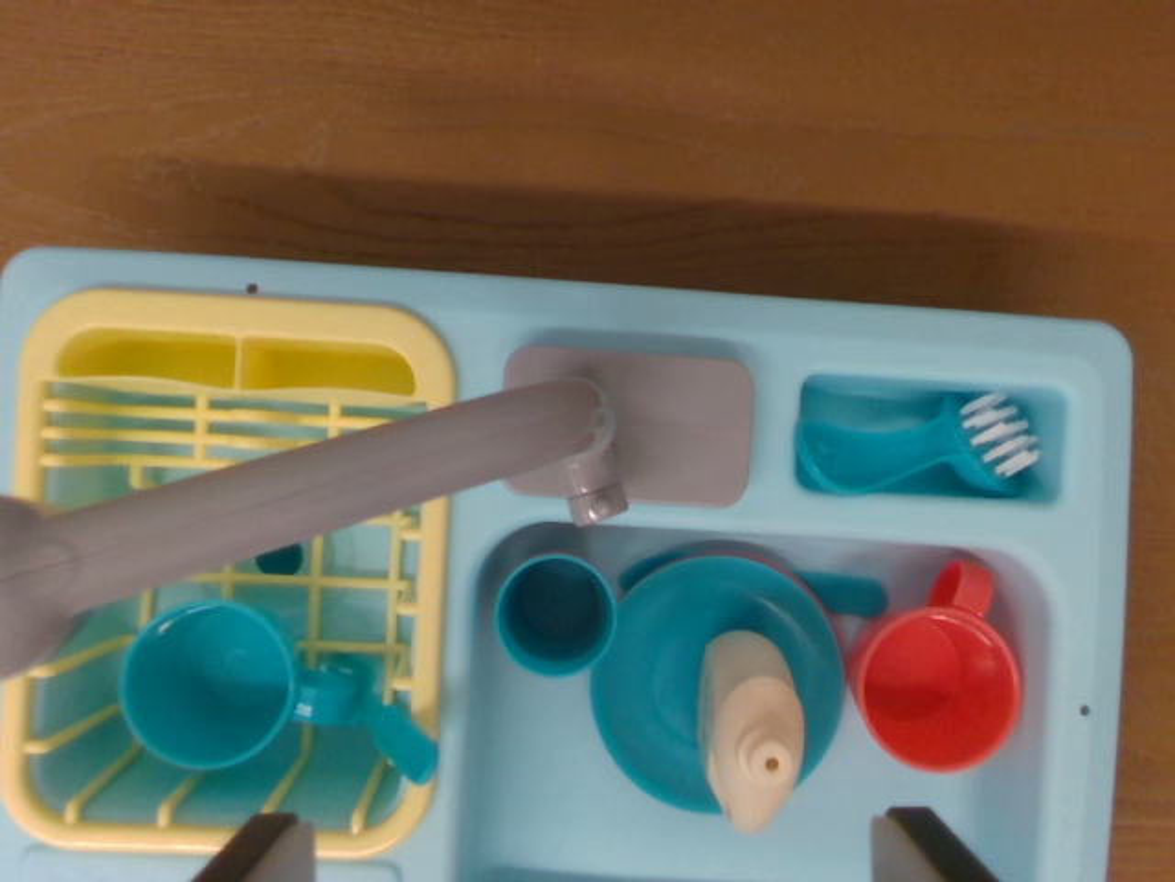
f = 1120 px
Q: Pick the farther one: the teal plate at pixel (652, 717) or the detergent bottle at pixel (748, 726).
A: The teal plate is more distant.
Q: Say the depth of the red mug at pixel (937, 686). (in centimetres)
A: 60.0 cm.
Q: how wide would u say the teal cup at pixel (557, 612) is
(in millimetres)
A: Roughly 57 mm.
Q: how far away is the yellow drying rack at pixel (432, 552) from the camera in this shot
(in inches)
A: Approximately 20.7 in.
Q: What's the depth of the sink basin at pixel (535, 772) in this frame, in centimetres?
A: 59.9 cm from the camera.
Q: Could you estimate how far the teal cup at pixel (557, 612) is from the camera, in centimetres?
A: That's 58.7 cm.
